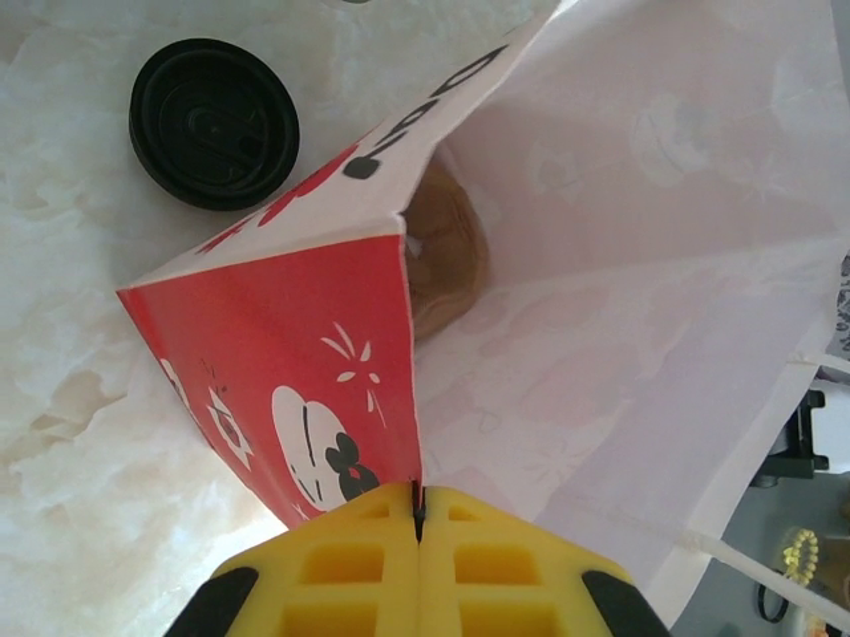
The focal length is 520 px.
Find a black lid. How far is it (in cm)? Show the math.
Location: (214, 118)
Opposite edges: (214, 40), (214, 209)
Size in pixels = 209 - 40 = 169 px
Physical size ≈ 9.4 cm
Depth = focal length · physical size / size in pixels = 520 · 9.4 / 169 = 28.9 cm
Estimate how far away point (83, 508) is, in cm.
28.1
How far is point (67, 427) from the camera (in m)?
0.279
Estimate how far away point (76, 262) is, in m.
0.283
